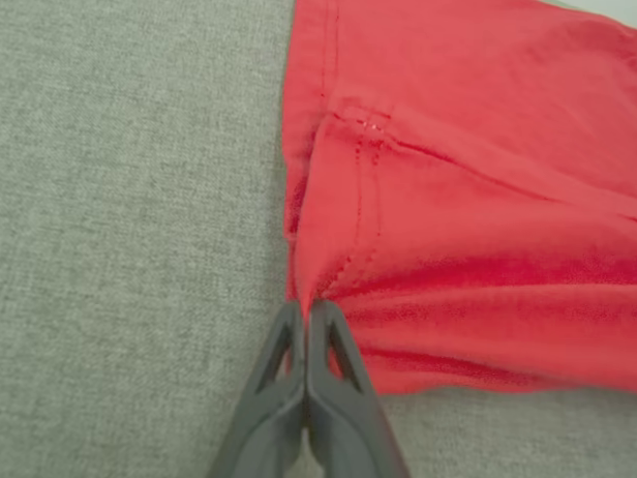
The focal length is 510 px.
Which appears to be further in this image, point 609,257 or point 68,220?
point 609,257

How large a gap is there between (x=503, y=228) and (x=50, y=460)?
0.12 m

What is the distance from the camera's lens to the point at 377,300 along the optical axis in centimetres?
12.3

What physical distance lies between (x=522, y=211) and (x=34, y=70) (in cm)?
14.6

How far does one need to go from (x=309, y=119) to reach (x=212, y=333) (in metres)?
0.08

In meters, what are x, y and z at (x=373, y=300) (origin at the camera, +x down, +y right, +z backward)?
(0.015, 0.013, -0.123)

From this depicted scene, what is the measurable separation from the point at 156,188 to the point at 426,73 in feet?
0.36

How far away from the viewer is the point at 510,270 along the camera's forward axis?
0.14 meters

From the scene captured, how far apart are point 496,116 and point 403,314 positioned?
0.319 ft

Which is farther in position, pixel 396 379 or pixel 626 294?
pixel 626 294

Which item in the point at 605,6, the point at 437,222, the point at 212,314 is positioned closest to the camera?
the point at 212,314

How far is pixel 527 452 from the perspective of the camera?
0.12 meters

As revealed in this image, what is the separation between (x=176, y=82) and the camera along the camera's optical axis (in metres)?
0.15

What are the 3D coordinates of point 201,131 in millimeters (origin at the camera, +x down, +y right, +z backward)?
(-31, -34, -145)

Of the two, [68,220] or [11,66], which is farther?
[11,66]

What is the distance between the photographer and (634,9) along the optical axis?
54.9cm

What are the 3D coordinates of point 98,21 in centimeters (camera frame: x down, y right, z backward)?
(-7.2, -7.3, -16.5)

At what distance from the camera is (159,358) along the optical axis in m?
0.10

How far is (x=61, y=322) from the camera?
0.10 meters

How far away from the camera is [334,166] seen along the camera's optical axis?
142mm

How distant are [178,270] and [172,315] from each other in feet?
0.04

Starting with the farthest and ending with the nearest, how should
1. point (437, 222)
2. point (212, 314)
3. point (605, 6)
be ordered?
point (605, 6)
point (437, 222)
point (212, 314)

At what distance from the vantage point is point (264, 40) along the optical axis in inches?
7.15
